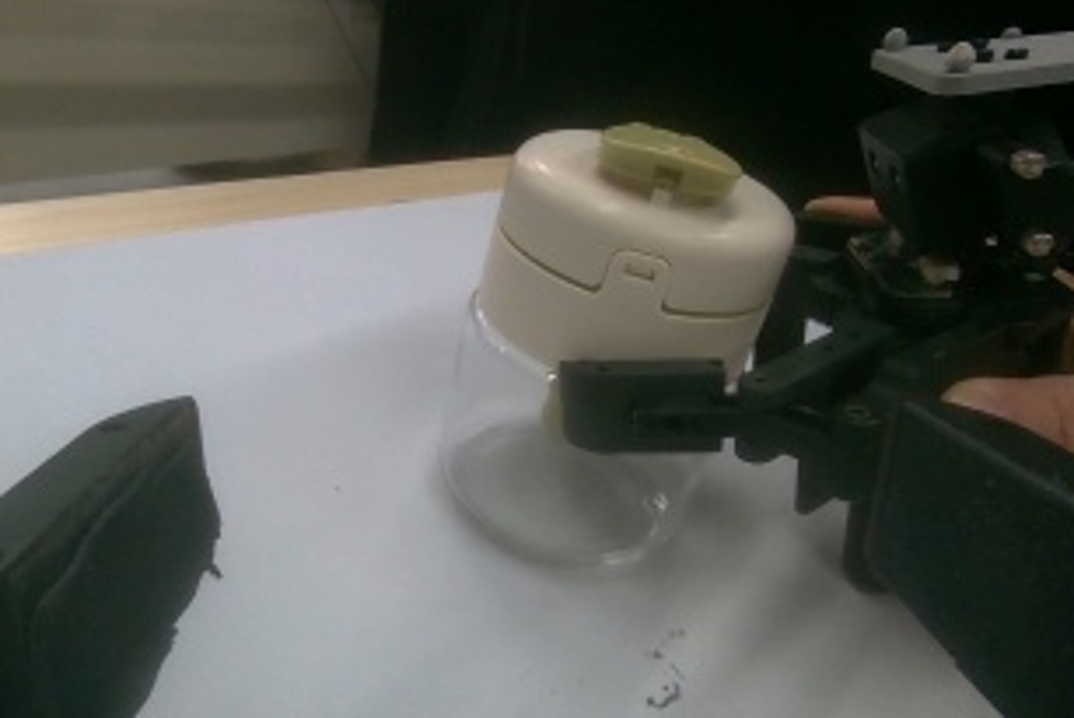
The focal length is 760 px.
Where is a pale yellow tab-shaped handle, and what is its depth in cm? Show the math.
Position in the image: (652, 159)
Opposite edges: (603, 145), (735, 180)
Span in pixels = √((735 - 603)² + (180 - 145)²) = 137 px
True span ≈ 3.1 cm
Distance from the camera = focal length · true span / span in pixels = 760 · 3.1 / 137 = 17.2 cm
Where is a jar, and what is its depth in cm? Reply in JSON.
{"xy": [641, 236], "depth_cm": 17.6}
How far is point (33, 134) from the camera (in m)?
1.31
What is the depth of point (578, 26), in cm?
111.5
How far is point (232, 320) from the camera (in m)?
0.32
